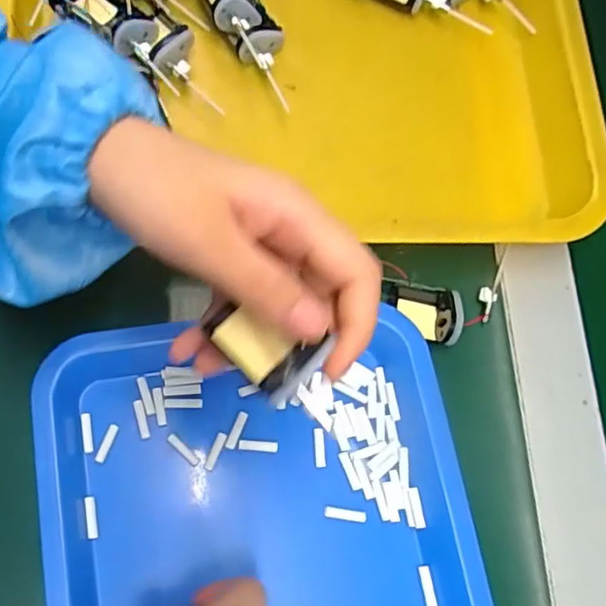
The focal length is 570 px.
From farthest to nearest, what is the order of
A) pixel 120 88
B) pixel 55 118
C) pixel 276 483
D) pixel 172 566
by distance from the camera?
1. pixel 276 483
2. pixel 172 566
3. pixel 120 88
4. pixel 55 118

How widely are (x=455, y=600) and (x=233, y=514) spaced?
131mm

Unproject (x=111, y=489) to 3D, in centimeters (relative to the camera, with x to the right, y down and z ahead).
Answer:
(-10.8, 10.6, 29.7)

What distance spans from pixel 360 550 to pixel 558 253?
9.22 inches

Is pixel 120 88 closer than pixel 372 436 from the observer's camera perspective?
Yes

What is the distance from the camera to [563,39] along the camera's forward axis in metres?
0.456

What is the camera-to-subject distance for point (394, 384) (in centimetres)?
34.9

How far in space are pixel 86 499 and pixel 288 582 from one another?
0.403 ft

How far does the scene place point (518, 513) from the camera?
347mm

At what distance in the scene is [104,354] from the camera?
0.308 meters

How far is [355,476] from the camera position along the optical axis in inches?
12.95

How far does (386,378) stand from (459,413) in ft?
0.181

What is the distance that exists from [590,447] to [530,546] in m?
0.072

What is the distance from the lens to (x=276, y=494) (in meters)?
0.317

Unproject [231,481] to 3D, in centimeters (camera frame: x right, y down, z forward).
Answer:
(-4.2, 10.4, 31.4)

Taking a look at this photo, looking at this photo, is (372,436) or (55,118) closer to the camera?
(55,118)

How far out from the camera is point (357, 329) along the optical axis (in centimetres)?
21.3

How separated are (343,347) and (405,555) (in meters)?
0.170

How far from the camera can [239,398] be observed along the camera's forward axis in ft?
1.085

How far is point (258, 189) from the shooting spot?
0.204 meters

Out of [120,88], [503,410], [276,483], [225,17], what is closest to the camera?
[120,88]

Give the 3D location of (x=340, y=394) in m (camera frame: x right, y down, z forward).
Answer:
(0.020, 0.058, 0.343)

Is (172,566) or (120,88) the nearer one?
(120,88)
